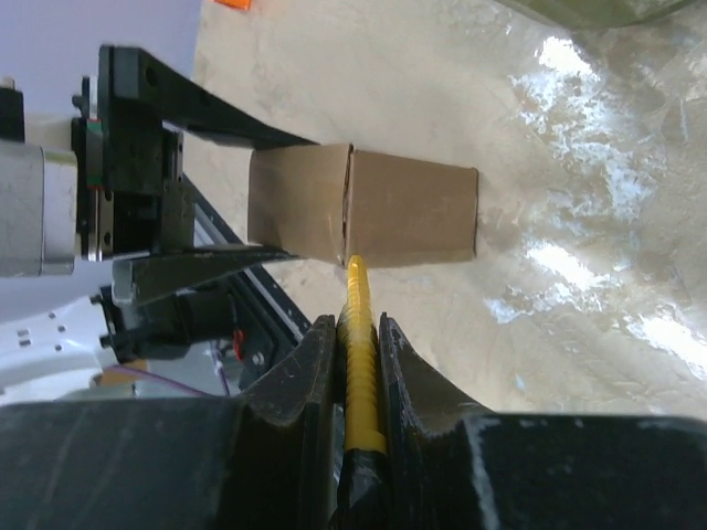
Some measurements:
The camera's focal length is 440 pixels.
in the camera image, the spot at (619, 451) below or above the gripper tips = Below
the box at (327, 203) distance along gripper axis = 0.090 m
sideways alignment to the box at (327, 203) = Left by 0.017 m
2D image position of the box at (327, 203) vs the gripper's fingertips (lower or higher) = Higher
